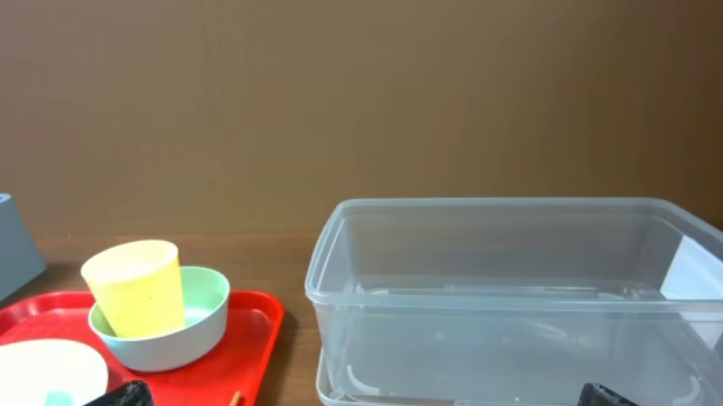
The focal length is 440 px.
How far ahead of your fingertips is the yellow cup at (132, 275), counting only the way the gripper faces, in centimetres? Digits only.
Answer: 25.2
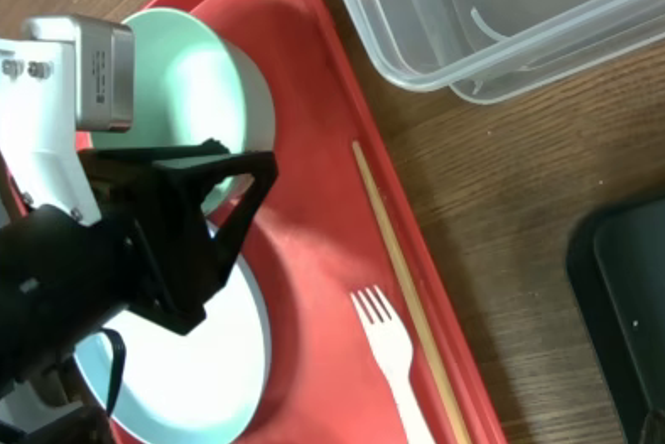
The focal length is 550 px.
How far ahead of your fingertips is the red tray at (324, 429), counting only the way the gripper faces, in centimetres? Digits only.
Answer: 19.5
